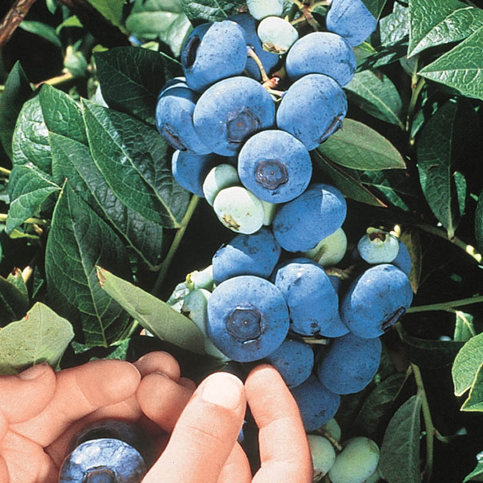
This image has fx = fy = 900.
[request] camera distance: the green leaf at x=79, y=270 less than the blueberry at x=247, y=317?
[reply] No.
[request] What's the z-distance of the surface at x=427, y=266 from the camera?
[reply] 0.288 metres or so.
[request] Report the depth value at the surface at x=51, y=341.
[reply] It's about 0.237 metres away.
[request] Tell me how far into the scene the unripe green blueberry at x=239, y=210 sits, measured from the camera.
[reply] Roughly 0.226 metres from the viewpoint.
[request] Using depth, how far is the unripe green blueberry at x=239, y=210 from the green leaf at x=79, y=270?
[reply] They're about 0.060 metres apart.
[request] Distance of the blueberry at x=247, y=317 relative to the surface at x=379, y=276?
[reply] Around 0.036 metres, point to point.
